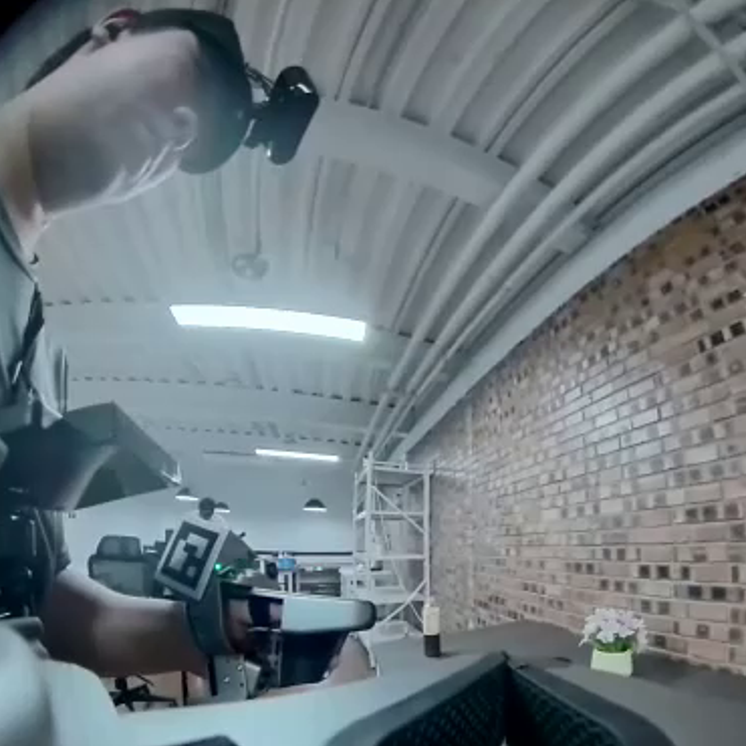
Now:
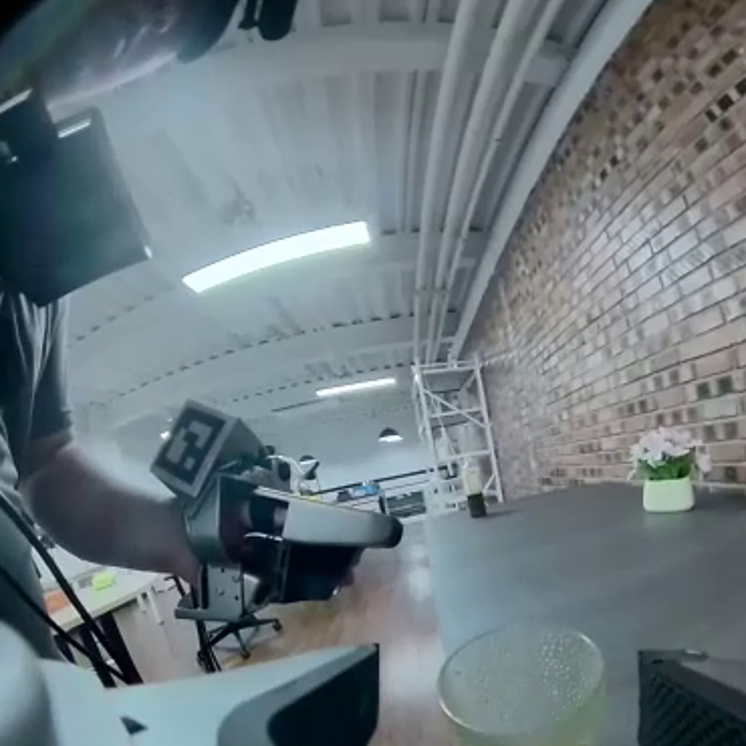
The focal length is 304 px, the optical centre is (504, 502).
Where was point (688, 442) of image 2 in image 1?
[633, 623]
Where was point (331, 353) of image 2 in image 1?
[283, 417]
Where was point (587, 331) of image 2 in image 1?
[547, 488]
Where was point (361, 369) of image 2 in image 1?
[305, 437]
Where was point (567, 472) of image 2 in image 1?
[506, 603]
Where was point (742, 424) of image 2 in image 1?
[674, 605]
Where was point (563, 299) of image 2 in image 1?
[529, 451]
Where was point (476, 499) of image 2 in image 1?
[431, 635]
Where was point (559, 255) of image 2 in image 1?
[533, 411]
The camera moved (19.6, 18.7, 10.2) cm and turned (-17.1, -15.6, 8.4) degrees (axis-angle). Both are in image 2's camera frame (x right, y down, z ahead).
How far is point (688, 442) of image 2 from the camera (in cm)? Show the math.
Same point in image 1: (633, 623)
Lens distortion: too large to triangulate
Estimated depth: about 65.9 cm
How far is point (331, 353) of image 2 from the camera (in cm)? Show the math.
Same point in image 1: (283, 417)
Lens distortion: too large to triangulate
Estimated depth: about 332.0 cm
